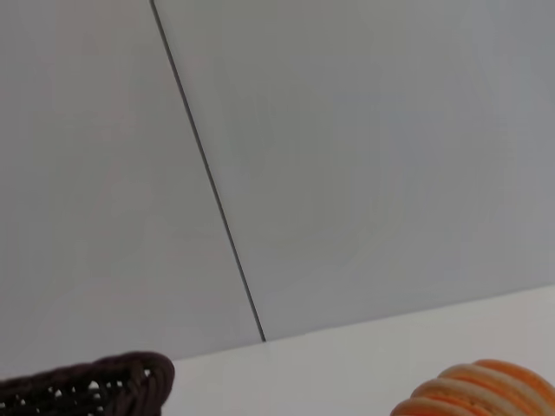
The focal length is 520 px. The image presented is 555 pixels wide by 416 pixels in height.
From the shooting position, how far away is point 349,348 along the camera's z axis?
20.50 inches

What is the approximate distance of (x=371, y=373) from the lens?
0.47m

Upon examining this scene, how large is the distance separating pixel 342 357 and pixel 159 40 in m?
0.34

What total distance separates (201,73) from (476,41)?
23.1 centimetres

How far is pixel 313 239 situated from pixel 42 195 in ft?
0.91

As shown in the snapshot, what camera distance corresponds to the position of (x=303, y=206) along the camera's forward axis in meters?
0.51

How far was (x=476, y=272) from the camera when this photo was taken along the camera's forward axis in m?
0.52

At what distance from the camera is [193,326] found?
57.4 centimetres

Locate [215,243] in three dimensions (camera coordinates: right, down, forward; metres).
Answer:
(-0.069, 0.035, 0.532)

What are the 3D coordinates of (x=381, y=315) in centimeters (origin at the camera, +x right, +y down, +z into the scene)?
(10.3, 11.2, 55.0)

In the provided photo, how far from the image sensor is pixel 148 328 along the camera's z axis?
0.58 meters

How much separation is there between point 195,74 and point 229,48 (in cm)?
3.9

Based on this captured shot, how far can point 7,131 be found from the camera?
0.51 m

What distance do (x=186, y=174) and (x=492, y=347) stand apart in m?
0.32

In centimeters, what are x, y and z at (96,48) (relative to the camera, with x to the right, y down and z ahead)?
(-16.0, -13.9, 45.5)

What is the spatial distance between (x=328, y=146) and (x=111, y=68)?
204mm

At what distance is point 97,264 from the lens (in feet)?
1.82

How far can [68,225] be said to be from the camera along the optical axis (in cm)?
54.2
